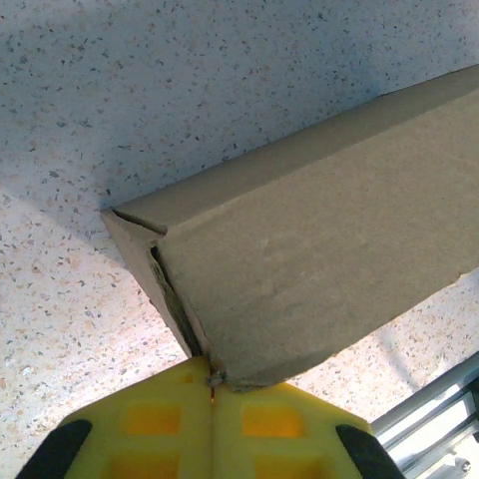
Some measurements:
[request] does the gripper need to shift right to line up with the box at column 336, row 259
[reply] Yes.
[request] If we only count the gripper's forward direction, how far is the box at column 336, row 259 from the fingertips?
[reply] 0.7 cm.
